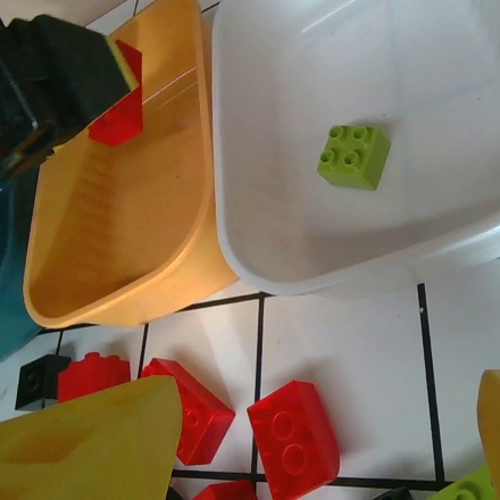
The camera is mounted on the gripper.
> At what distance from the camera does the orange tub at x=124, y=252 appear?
roughly 35.3 cm
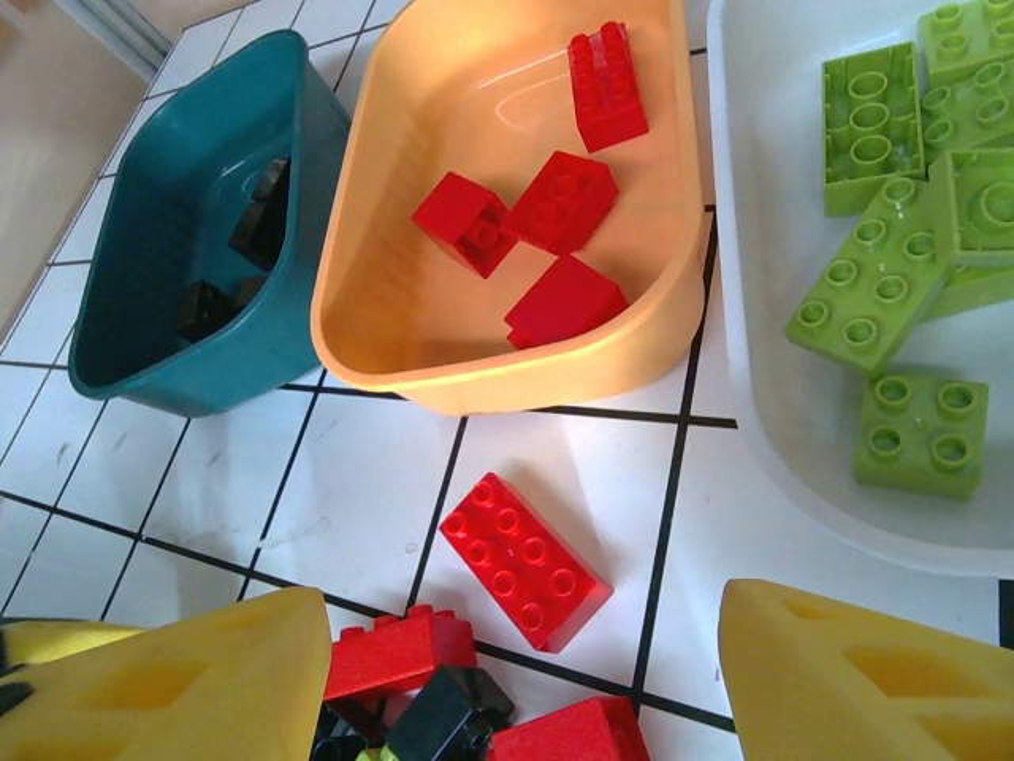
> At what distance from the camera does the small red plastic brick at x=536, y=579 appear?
roughly 22.1 cm
